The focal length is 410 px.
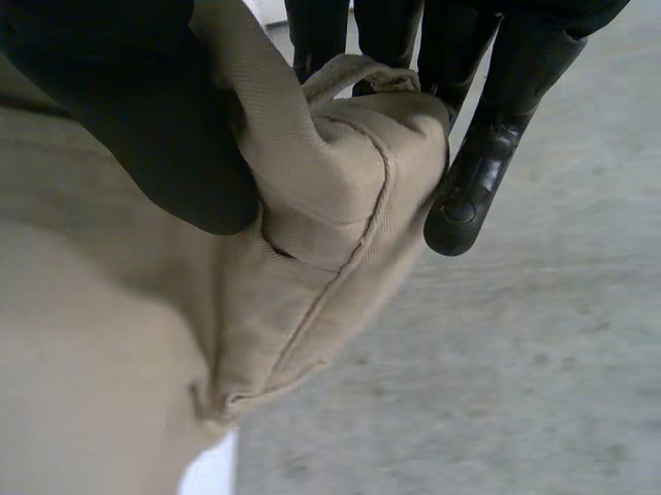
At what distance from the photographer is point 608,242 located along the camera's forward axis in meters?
0.499

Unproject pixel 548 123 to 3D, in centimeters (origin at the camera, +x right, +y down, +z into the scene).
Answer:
(32.7, -17.9, 59.5)

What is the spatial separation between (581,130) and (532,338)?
0.323m

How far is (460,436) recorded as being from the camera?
0.434m

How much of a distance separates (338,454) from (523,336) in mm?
249

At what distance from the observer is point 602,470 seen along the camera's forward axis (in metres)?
0.397

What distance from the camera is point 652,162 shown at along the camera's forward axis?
1.760 ft

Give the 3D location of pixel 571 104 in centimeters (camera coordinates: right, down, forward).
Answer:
(36.6, -20.9, 60.3)

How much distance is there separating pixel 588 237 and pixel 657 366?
6.33 inches

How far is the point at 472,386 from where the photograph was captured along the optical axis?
45.4 cm

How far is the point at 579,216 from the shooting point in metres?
0.522

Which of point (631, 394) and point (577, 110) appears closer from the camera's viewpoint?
point (631, 394)

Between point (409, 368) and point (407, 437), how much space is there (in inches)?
2.93

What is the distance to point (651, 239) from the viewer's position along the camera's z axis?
1.611 ft

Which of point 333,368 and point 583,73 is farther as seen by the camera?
point 583,73

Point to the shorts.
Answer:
[332,186]

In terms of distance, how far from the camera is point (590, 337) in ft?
1.490
